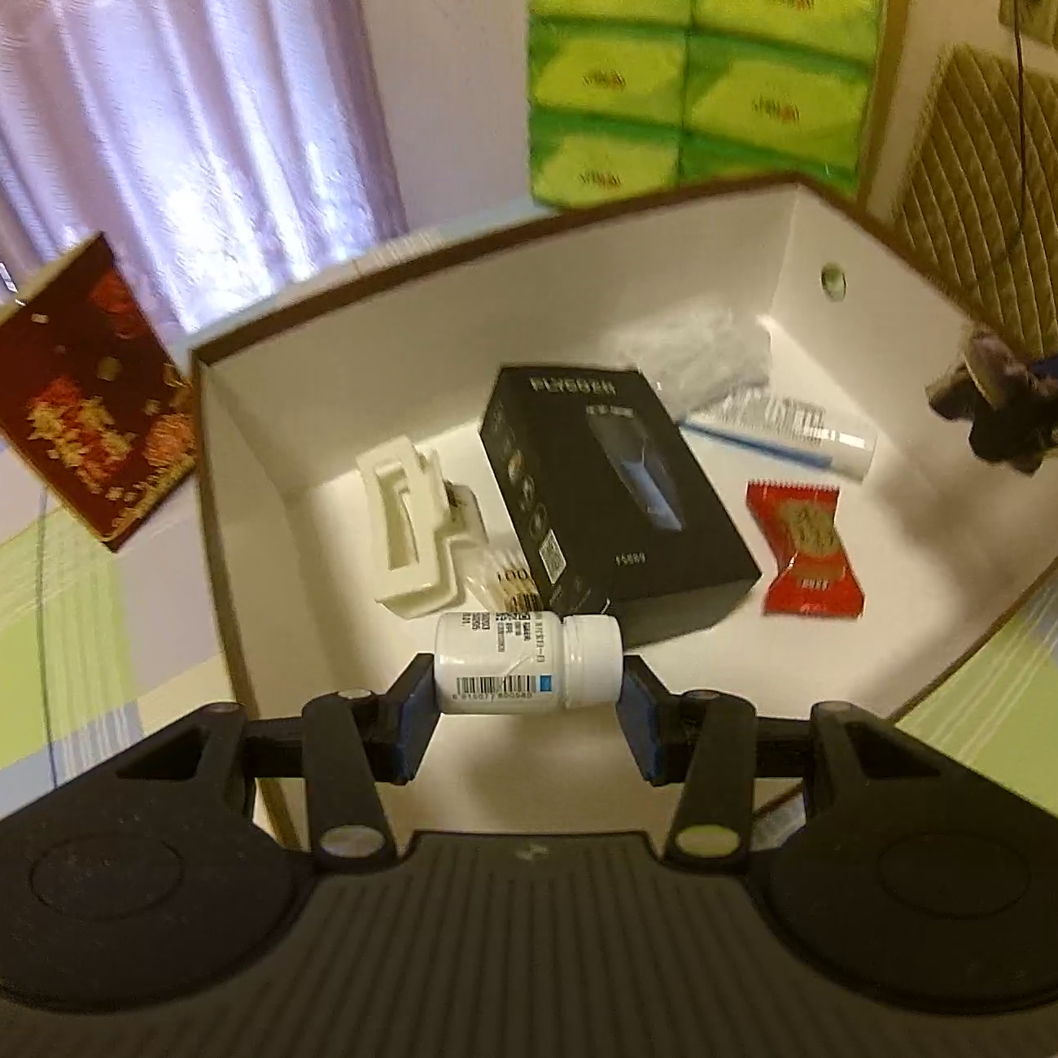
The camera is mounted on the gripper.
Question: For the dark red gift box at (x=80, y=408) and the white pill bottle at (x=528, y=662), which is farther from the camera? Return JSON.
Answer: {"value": "dark red gift box"}

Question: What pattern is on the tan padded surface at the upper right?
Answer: It has a quilted pattern of crossing diagonal lines that form diamonds.

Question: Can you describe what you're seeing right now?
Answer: My gripper is holding a small container over an open box with several household items inside, on a surface covered with patterned fabric near a curtain.

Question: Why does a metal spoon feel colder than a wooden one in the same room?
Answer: Metal conducts heat away from your hand faster than wood does.

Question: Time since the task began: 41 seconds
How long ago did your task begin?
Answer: 41 seconds ago

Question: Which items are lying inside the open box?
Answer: Black carton, white plastic clip-like piece, red sachet, white and blue tube, clear plastic

